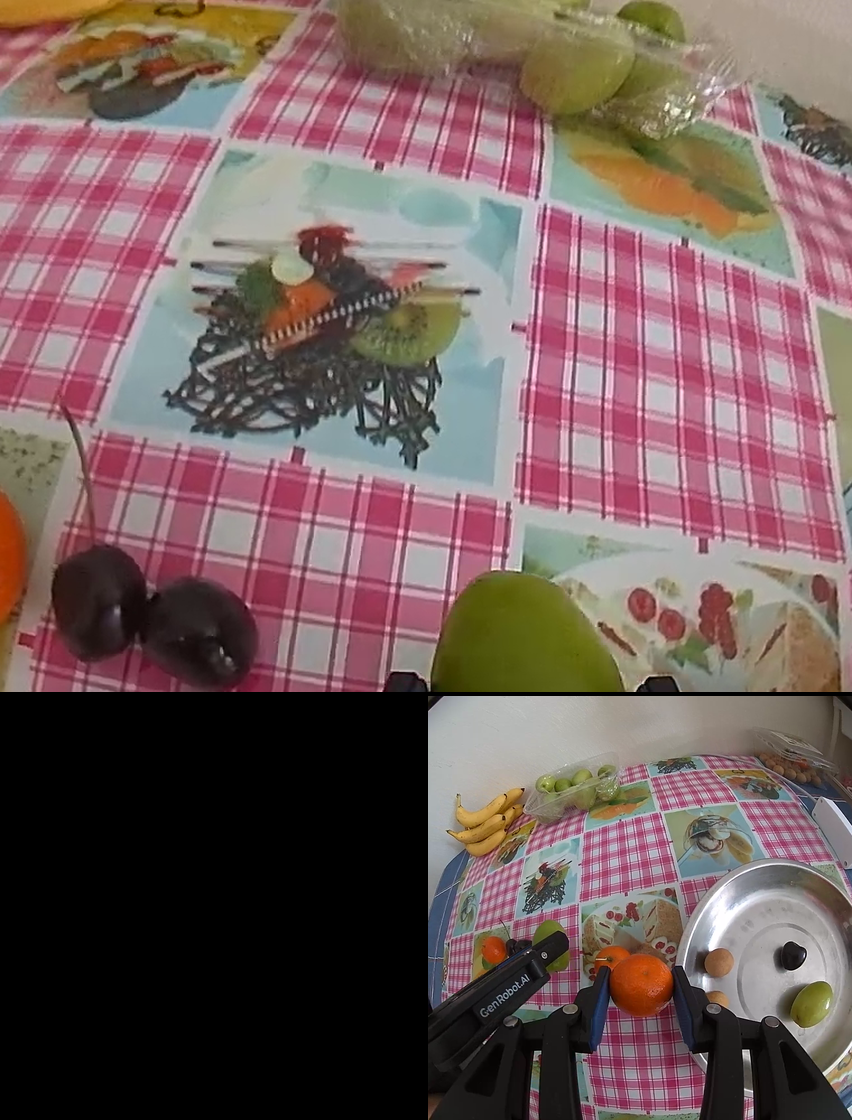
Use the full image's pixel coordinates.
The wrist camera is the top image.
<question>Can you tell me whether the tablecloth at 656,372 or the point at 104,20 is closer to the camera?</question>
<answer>tablecloth at 656,372</answer>
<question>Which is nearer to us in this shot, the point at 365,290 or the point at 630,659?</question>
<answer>point at 630,659</answer>
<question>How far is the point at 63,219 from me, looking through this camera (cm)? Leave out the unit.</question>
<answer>22.1</answer>
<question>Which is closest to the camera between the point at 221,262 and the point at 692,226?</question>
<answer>point at 221,262</answer>
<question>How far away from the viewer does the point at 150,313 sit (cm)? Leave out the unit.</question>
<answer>20.5</answer>
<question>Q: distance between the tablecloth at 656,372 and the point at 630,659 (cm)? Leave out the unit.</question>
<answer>9.9</answer>
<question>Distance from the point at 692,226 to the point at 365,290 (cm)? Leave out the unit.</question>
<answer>14.0</answer>
